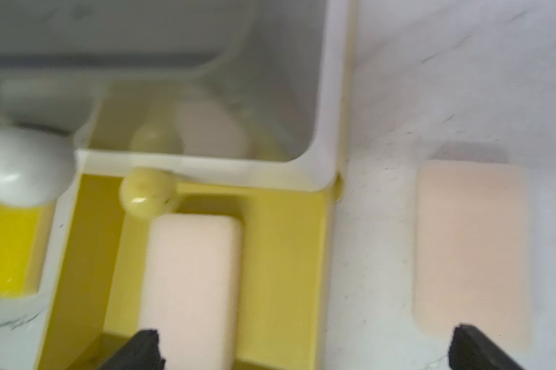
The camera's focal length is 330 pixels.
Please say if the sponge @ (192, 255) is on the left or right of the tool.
Left
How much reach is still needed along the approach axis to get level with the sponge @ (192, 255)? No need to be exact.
129 mm
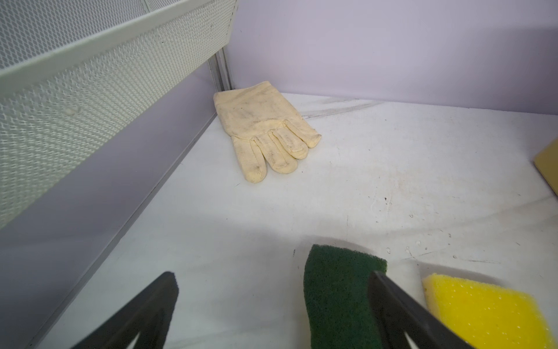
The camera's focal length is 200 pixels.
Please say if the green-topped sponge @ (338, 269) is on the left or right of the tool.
Right
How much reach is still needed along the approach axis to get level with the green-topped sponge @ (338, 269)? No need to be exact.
56 mm
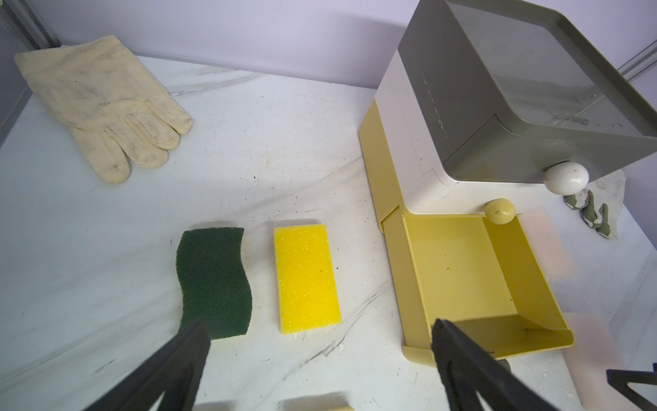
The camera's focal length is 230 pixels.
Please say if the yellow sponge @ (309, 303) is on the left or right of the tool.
Left
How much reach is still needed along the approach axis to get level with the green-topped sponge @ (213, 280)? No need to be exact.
125 mm
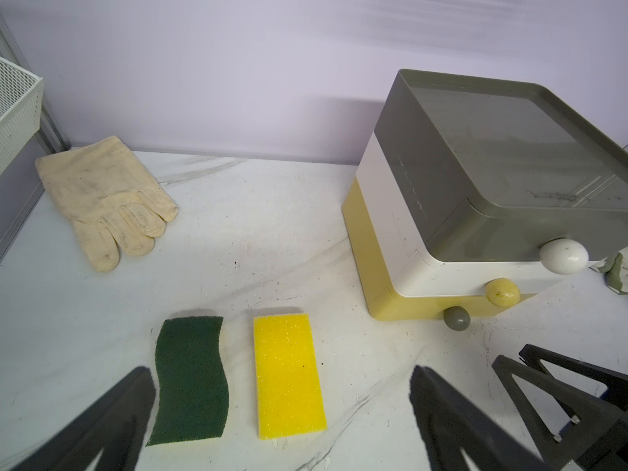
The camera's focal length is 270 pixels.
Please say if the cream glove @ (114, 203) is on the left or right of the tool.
Left
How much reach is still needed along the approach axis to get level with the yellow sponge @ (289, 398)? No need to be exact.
111 mm
